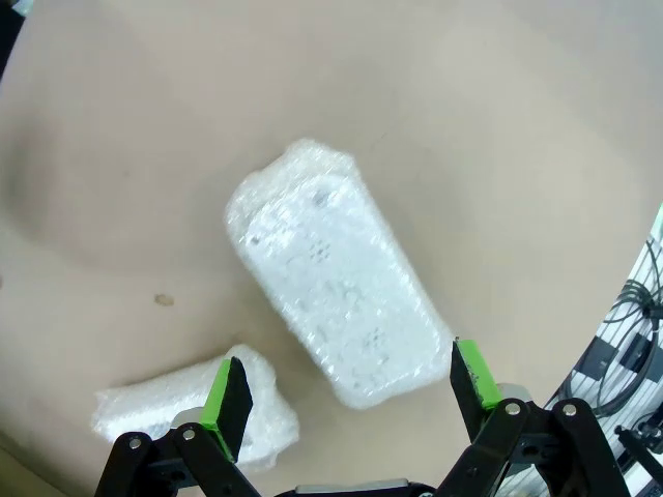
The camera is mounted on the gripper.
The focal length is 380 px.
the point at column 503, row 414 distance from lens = 91 mm
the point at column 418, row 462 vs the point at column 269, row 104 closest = the point at column 269, row 104
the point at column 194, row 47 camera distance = 221 mm
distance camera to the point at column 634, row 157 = 240 mm
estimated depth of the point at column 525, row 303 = 273 mm
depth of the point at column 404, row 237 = 258 mm
